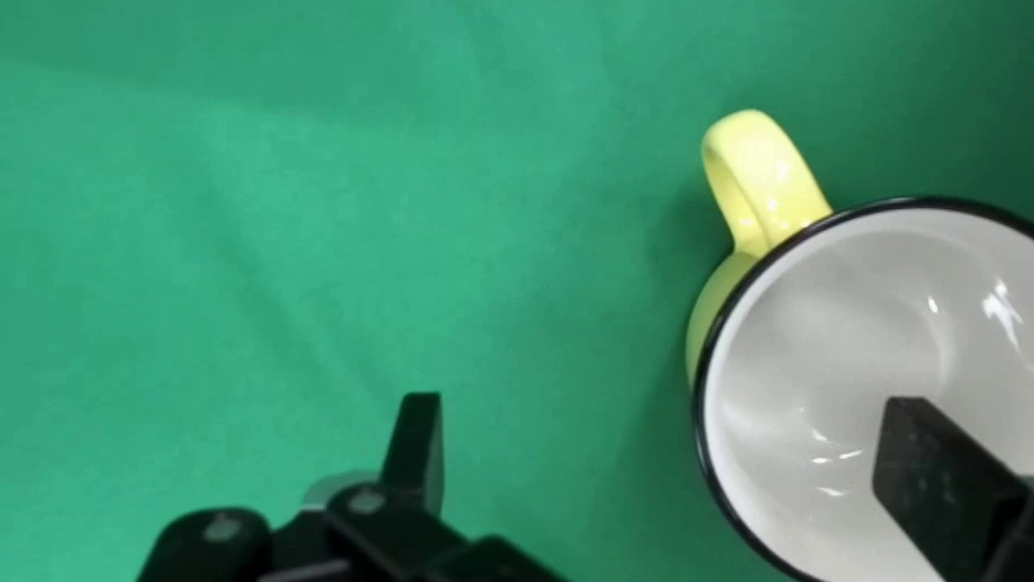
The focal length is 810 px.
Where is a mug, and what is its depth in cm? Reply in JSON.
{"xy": [899, 297], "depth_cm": 24.7}
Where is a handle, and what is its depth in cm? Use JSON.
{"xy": [766, 191], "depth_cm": 19.8}
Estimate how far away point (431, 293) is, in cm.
28.5
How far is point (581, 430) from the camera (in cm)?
28.6
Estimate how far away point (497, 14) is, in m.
0.267
